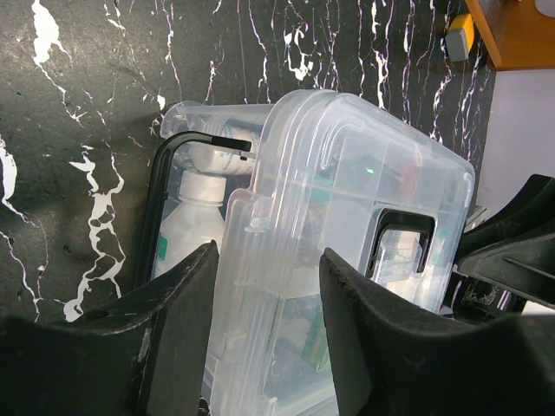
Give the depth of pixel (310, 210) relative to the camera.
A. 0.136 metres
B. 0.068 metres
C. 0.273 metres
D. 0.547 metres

A

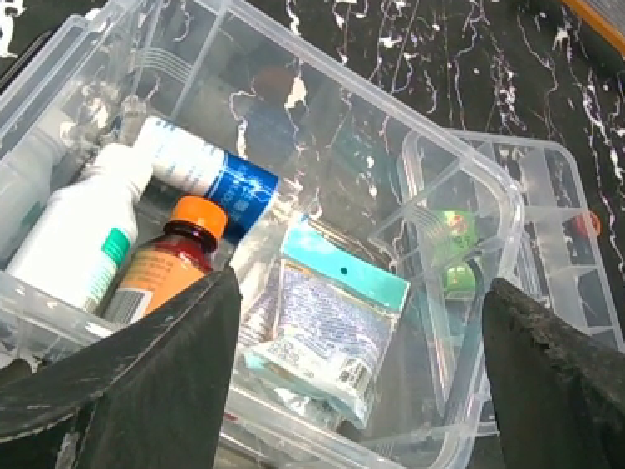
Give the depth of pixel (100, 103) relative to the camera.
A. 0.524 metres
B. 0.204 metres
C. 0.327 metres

C

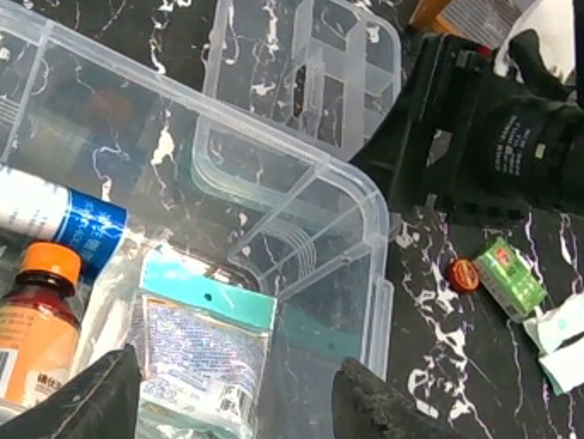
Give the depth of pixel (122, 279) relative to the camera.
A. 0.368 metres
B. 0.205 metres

A

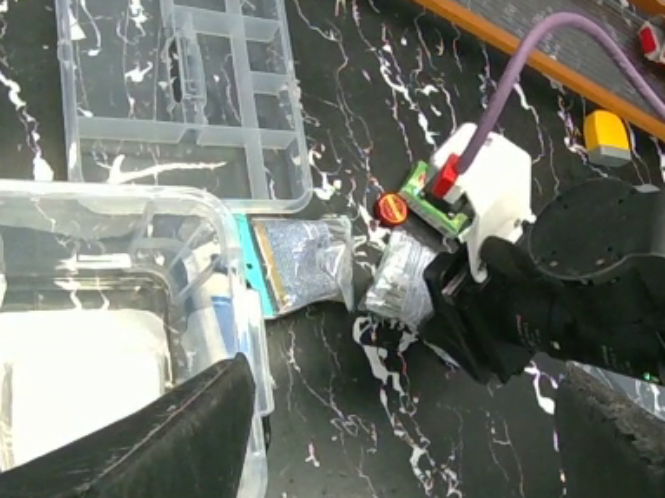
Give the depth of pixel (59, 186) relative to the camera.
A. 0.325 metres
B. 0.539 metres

A

